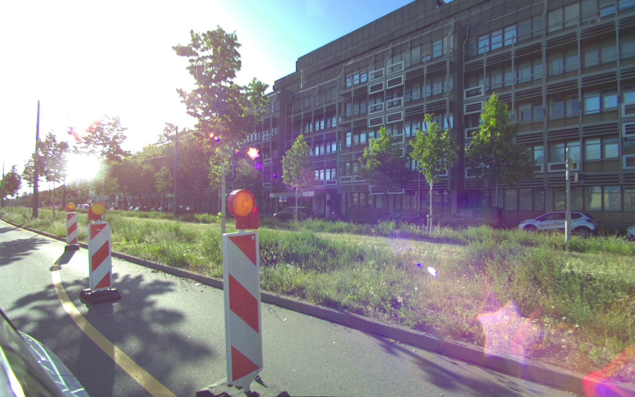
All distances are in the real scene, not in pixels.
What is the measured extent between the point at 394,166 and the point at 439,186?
772 cm

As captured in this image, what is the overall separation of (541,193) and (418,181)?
1106cm

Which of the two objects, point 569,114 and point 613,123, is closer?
point 613,123

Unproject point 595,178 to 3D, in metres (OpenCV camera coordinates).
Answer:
(23.88, -1.58, 27.81)

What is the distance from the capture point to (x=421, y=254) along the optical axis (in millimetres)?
9151

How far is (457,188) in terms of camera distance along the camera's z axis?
33.7m

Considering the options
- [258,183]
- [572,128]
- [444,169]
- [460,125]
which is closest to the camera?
[444,169]

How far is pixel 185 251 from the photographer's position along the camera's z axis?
9.76 m

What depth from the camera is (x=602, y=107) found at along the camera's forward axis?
1065 inches

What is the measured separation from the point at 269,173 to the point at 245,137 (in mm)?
49513

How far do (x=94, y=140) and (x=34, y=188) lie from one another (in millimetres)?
22590

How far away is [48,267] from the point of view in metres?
8.12

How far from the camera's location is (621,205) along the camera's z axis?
26.7m

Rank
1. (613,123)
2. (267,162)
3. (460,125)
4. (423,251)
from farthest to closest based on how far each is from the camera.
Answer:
(267,162) → (460,125) → (613,123) → (423,251)

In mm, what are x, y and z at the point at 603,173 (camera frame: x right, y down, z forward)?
(24134, -1917, 27395)

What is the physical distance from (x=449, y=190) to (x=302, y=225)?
18.2m

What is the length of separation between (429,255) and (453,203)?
88.6 feet

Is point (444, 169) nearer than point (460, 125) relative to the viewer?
Yes

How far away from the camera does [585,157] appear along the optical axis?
1119 inches

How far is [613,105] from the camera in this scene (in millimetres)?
26497

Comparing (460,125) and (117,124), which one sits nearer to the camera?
(117,124)

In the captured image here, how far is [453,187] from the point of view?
112 feet

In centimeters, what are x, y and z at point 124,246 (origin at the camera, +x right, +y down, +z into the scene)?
(-644, 162, 1128)
